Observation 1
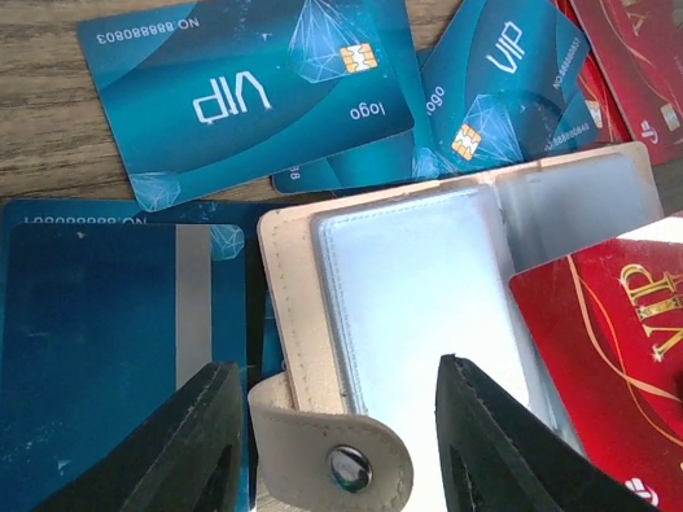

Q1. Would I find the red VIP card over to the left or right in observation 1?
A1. right

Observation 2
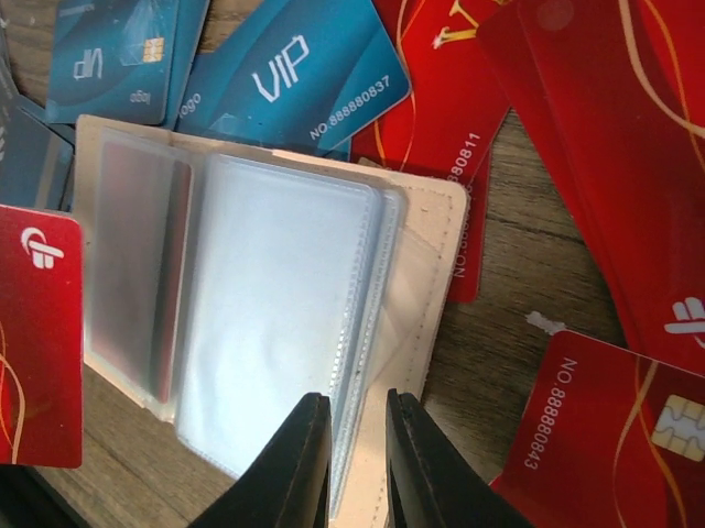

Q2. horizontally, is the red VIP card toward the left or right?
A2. left

